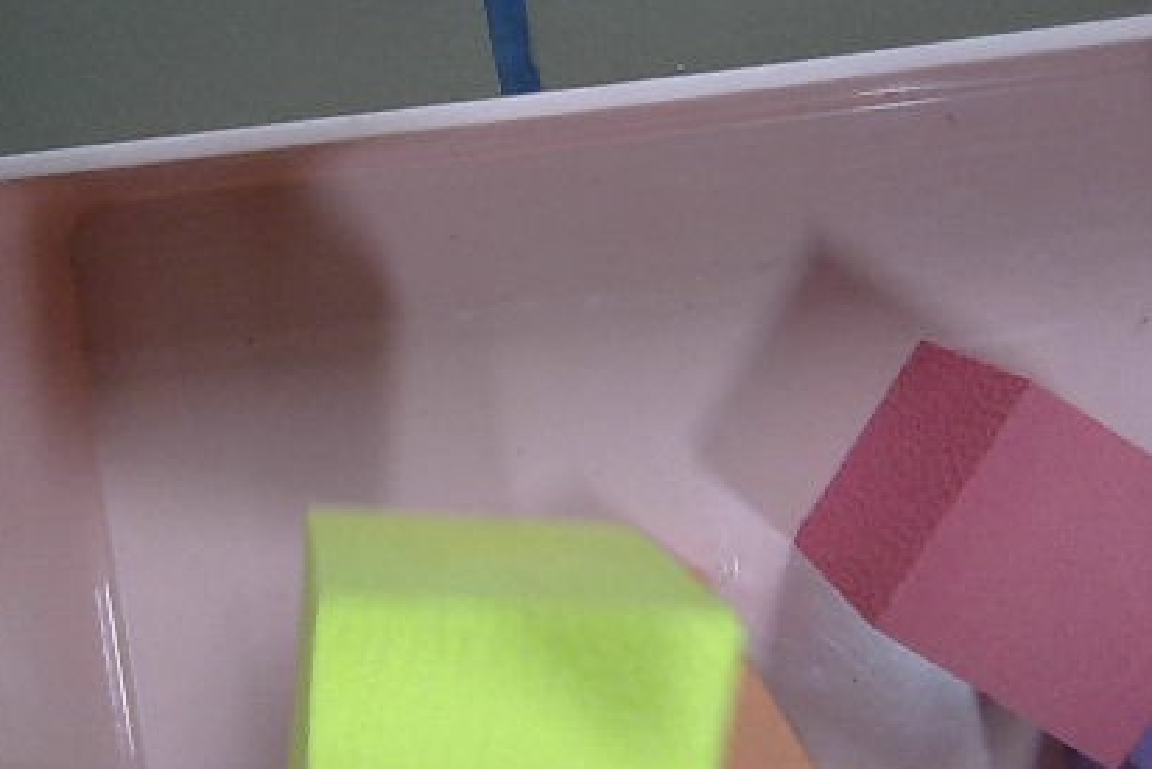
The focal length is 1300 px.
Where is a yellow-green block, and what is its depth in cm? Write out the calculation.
Pixel: (515, 706)
Edge pixels: (298, 718), (726, 738)
Span in pixels = sqrt((726 - 298)^2 + (738 - 718)^2) = 428 px
Actual span ≈ 5.4 cm
Distance = focal length * actual span / span in pixels = 1300 * 5.4 / 428 = 16.4 cm
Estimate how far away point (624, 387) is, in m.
0.329
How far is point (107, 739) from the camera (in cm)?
31.4
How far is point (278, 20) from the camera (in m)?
0.321
